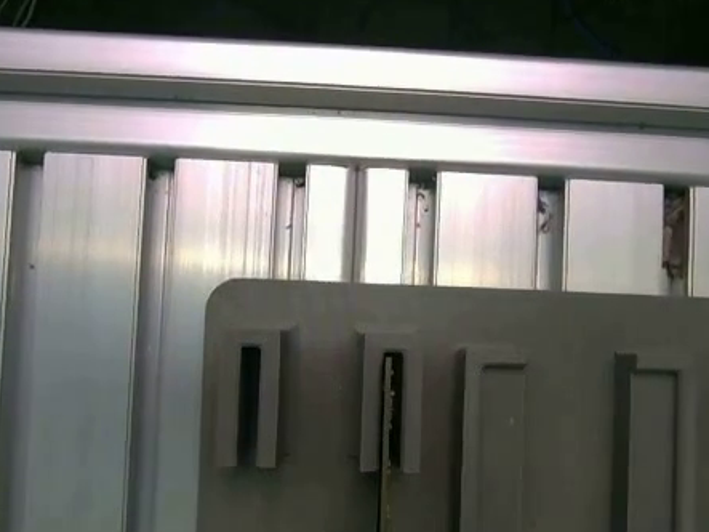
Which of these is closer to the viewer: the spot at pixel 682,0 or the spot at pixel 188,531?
spot at pixel 188,531
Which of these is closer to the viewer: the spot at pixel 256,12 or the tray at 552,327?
tray at 552,327
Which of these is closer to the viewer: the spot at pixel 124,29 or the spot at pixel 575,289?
spot at pixel 575,289
